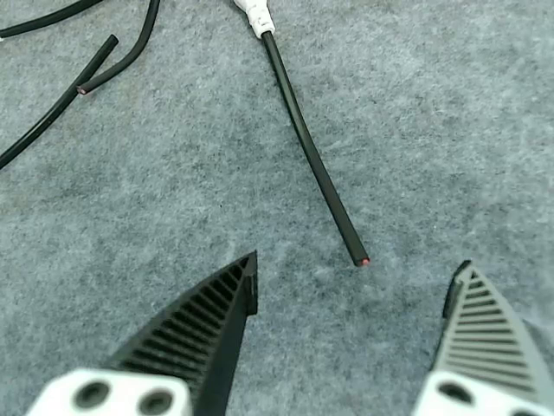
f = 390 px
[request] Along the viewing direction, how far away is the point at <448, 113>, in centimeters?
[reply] 16.6
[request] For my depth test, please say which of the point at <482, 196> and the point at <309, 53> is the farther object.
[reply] point at <309, 53>
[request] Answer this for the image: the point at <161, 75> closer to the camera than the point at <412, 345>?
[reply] no
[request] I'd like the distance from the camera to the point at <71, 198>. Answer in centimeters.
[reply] 19.5
